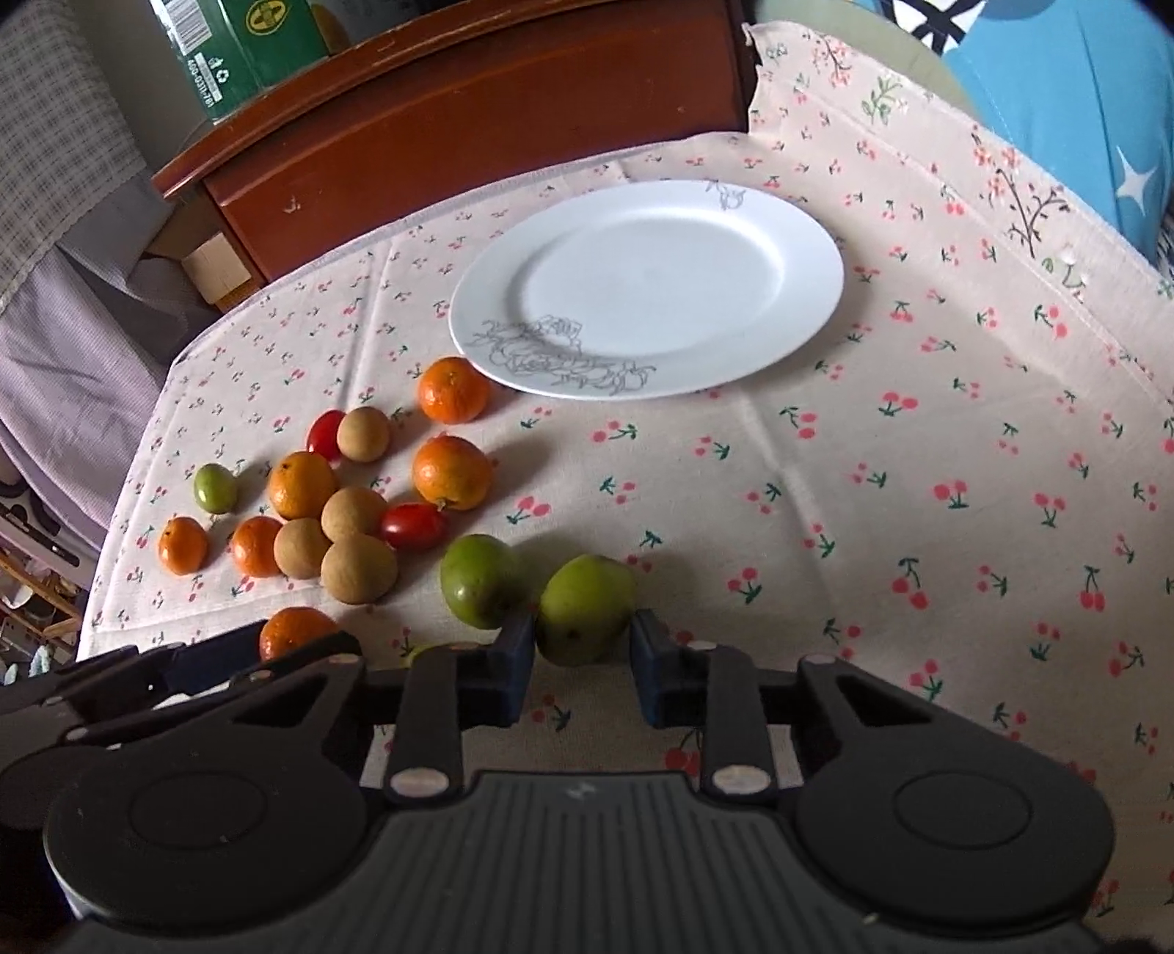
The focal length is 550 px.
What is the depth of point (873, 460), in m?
0.181
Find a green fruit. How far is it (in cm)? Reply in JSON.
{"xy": [588, 601], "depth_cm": 14.2}
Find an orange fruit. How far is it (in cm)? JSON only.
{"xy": [454, 392], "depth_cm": 23.6}
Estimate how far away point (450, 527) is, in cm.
21.6
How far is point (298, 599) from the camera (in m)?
0.215
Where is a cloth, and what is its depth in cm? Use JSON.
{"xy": [935, 498], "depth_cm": 16.5}
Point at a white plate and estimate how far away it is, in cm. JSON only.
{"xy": [650, 289], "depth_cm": 26.4}
